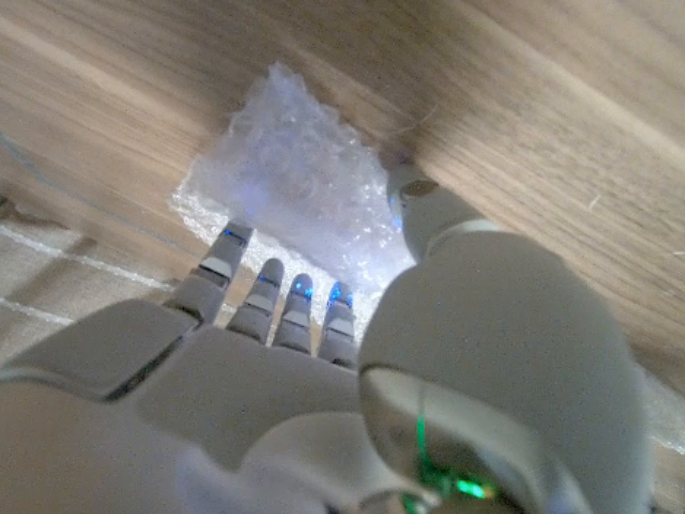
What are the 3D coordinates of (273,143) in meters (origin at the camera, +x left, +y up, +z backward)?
(0.029, 0.043, -0.135)

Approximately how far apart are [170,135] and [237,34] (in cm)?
10.1

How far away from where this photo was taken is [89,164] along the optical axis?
0.289 m

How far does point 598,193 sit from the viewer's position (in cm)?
13.3

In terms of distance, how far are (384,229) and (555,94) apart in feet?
0.222

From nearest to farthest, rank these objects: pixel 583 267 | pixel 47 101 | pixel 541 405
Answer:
pixel 541 405 → pixel 583 267 → pixel 47 101

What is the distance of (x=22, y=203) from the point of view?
1.825 ft

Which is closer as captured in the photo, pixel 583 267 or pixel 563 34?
pixel 563 34

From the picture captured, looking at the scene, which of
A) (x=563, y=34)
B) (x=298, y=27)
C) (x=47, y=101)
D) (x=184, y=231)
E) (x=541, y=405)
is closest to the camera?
(x=541, y=405)

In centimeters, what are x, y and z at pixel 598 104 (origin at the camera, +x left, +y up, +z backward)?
(-7.7, 4.3, -10.6)

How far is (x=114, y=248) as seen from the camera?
0.593m

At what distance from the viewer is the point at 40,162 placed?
1.101ft

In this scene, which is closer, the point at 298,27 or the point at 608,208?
the point at 298,27

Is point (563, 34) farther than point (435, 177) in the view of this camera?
No

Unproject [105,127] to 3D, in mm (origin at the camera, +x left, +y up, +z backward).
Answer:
(167, 84, -221)

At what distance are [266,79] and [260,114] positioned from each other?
0.013m

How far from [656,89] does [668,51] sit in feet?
0.033

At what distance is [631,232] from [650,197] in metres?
0.021

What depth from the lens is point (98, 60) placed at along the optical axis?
165 millimetres

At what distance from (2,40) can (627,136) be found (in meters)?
0.305

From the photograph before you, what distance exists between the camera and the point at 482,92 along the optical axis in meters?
0.115

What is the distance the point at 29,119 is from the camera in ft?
0.828

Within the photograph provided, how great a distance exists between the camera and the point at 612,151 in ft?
0.384
